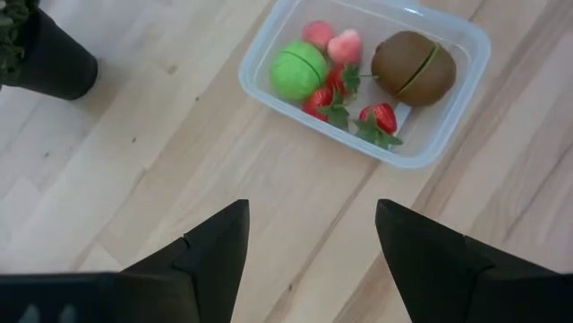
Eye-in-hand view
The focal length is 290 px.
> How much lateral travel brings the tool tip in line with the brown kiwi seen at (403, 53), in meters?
About 0.078 m to the right.
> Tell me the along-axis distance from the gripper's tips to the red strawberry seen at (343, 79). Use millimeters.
170 mm in the pointing direction.
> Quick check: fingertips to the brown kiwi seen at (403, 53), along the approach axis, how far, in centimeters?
Approx. 14.2 cm.
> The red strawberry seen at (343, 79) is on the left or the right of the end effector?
Right.
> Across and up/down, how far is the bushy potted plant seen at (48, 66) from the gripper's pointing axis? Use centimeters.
It's 24.8 cm to the left and 5.0 cm up in the gripper's frame.
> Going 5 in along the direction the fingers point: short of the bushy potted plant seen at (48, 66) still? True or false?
True
